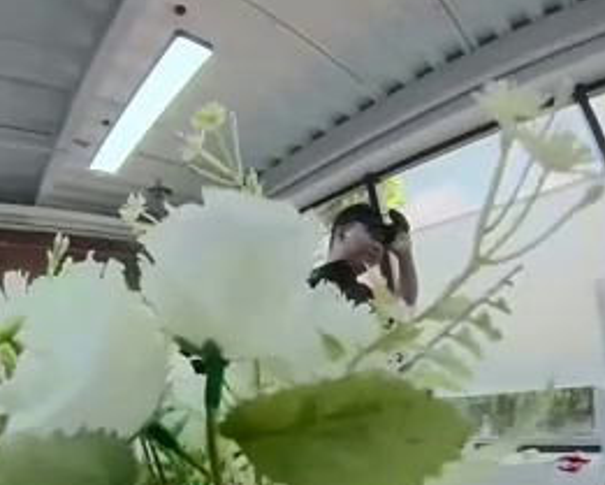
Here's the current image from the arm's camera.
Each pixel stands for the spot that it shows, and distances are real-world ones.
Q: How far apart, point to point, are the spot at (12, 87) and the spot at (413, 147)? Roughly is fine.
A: roughly 2.8 metres
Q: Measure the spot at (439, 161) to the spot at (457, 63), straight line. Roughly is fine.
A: roughly 0.8 metres
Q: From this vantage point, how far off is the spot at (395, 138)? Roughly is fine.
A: 2.8 metres or so.
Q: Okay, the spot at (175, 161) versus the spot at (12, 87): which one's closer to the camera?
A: The spot at (12, 87) is closer to the camera.
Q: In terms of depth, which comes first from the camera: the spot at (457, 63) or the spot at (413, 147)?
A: The spot at (457, 63) is in front.
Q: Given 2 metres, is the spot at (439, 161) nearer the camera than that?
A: no
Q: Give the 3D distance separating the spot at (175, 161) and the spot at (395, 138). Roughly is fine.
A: About 1.8 metres, straight-line.
